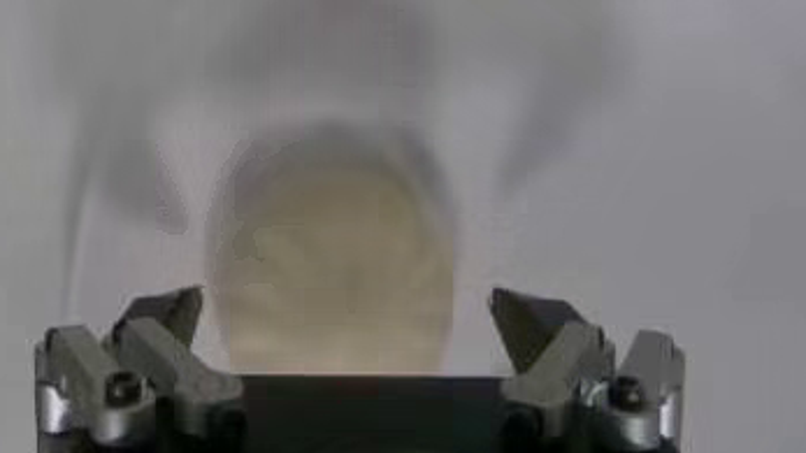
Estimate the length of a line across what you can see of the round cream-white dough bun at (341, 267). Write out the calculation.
Actual span: about 8.4 cm
Opposite edges: (212, 267), (451, 267)
Span in the image = 451 - 212 = 239 px
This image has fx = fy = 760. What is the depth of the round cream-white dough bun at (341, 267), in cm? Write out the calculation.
Distance from the camera = focal length * actual span / span in the image = 760 * 8.4 / 239 = 26.7 cm
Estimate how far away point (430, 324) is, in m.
0.27
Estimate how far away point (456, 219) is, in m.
0.27
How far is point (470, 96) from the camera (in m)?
0.27
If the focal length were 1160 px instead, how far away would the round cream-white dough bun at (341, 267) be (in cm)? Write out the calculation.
Distance from the camera = focal length * actual span / span in the image = 1160 * 8.4 / 239 = 40.8 cm
